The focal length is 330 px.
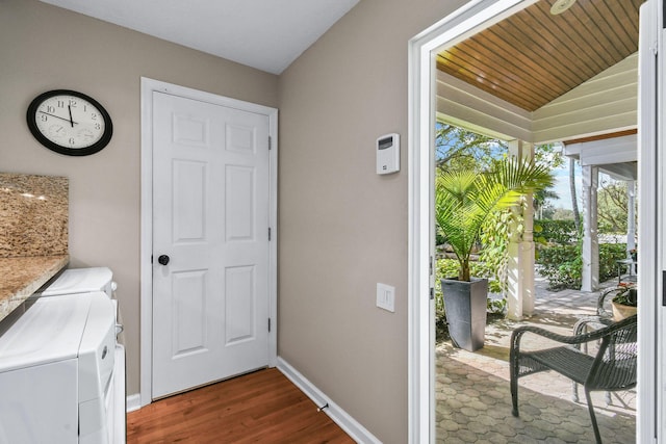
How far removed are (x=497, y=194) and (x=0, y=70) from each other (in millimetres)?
2568

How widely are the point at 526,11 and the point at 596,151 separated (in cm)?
62

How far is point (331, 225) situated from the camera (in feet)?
6.82

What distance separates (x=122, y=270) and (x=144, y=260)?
13 cm

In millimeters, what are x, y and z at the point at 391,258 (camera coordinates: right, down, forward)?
(292, 181, 1634)

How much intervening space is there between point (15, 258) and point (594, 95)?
2.65m

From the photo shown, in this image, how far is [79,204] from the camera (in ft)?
6.36

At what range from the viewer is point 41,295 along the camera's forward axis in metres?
1.31

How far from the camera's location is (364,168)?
1.80 metres

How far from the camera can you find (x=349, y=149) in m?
1.92

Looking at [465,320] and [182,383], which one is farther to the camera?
[182,383]

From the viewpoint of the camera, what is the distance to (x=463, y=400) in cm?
150

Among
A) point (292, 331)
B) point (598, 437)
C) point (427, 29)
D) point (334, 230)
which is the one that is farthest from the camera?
point (292, 331)

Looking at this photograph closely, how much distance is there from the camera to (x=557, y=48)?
3.75ft

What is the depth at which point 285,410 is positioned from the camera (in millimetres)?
2074

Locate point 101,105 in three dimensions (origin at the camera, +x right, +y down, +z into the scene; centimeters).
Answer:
(-140, -71, 199)

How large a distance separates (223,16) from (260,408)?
2419 millimetres

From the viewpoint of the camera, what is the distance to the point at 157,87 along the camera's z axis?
217 centimetres

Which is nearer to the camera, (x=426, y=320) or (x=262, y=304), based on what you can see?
(x=426, y=320)

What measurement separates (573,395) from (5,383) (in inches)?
63.5

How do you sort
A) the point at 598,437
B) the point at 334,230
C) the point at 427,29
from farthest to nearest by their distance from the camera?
1. the point at 334,230
2. the point at 427,29
3. the point at 598,437

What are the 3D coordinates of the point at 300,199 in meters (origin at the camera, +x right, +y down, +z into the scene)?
(-0.24, -0.17, 2.40)
